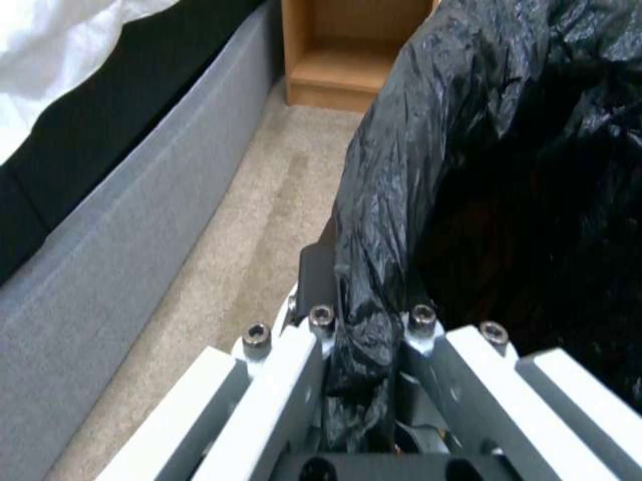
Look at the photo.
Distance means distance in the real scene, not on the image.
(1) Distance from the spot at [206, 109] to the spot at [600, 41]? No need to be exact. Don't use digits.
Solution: Sixty-three centimetres.
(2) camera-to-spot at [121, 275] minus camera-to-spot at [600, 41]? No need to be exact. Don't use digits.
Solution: Thirty-five centimetres.
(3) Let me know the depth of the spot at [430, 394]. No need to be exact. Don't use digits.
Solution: Nine centimetres.
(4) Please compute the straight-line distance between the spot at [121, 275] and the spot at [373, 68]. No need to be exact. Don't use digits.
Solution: Eighty-two centimetres.
